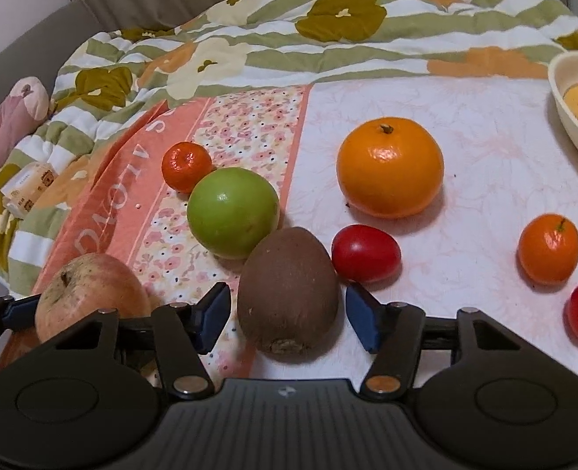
**Question:** checking depth order, pixel [121, 35] or pixel [515, 252] nearer the camera?
**Answer:** pixel [515, 252]

**Question:** Check whether the camera can see a green apple.
**Answer:** Yes

**Question:** Which of these is closer to the viewer: the kiwi or pixel [450, 56]? Not visible? Then just say absent.
**Answer:** kiwi

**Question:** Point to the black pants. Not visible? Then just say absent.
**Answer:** absent

**Question:** Any oval tomato in view?
**Answer:** Yes

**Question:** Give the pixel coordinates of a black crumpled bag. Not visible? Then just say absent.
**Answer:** absent

